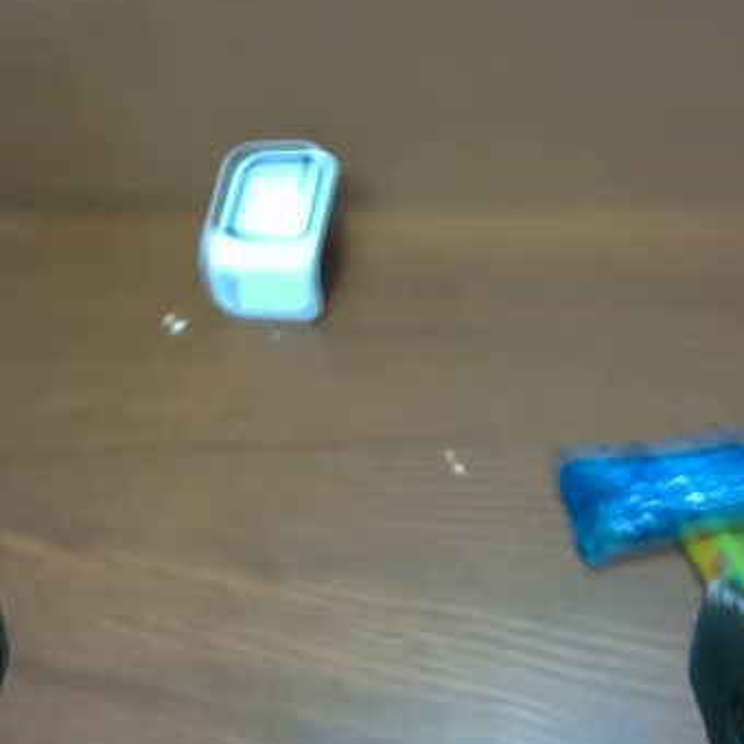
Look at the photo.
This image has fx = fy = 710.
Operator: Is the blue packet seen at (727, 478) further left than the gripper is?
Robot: no
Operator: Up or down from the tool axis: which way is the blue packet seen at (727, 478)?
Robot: down
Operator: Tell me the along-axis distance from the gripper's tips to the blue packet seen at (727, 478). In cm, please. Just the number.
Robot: 24.8
